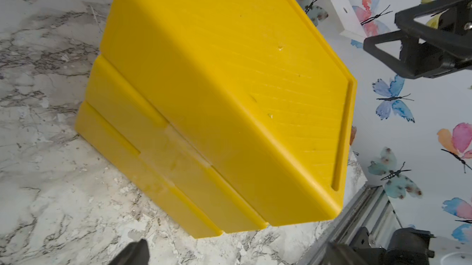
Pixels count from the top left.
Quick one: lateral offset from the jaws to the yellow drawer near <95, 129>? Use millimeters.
Left by 155 mm.
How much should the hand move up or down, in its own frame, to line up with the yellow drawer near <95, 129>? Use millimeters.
Down by 43 mm.
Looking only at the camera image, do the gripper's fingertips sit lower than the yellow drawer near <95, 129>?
Yes.
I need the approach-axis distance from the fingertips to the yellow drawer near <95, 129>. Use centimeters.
16.8 cm.
